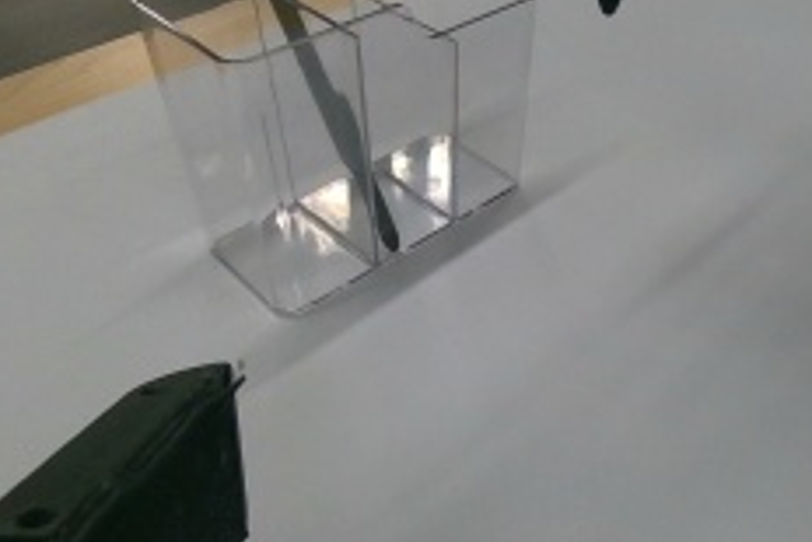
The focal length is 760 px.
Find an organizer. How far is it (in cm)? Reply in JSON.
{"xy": [344, 89], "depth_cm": 23.7}
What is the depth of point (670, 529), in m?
0.228
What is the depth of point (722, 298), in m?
0.296
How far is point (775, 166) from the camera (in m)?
0.357
